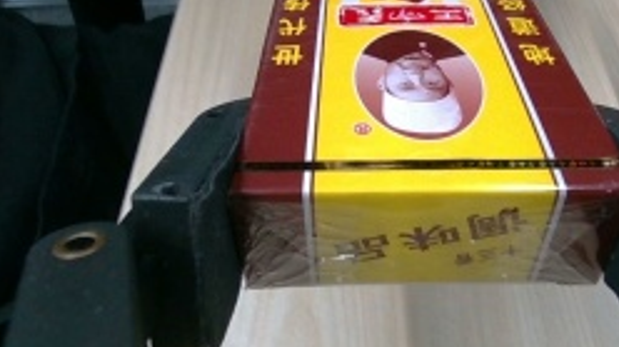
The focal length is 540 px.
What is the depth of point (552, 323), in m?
0.17
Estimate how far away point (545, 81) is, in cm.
8.9
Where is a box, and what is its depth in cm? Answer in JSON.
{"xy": [433, 171], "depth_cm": 7.4}
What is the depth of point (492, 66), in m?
0.09
